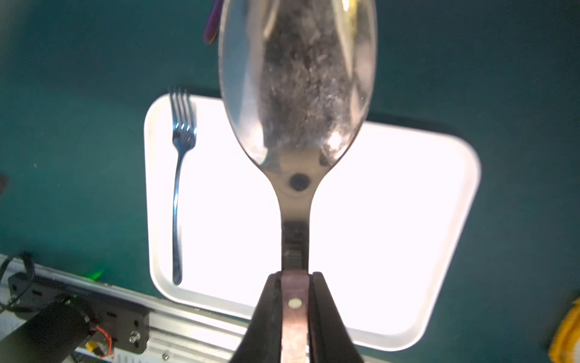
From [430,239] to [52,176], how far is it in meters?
0.423

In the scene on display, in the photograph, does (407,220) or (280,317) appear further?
(407,220)

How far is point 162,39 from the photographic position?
19.2 centimetres

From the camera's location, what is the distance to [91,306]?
0.264 meters

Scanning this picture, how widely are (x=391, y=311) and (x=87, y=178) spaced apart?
0.373 metres

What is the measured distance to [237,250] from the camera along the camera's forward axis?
230 mm

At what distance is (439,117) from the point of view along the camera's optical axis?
18.2 centimetres

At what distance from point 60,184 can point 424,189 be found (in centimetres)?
40.2

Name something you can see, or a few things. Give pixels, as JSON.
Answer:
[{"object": "spoon", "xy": [298, 78]}]

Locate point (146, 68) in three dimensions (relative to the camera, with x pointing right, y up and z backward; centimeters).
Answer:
(-14.0, 9.9, -19.9)

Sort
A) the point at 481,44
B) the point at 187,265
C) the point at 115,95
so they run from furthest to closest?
the point at 187,265
the point at 115,95
the point at 481,44

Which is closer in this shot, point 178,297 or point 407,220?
point 407,220

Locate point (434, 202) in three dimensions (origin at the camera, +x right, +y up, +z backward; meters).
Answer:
(0.140, -0.023, -0.196)

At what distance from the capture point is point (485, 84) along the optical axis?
0.565 feet

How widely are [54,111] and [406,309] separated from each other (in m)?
0.432

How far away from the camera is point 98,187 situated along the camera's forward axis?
0.234m

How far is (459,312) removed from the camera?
221 mm

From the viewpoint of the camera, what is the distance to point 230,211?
220mm
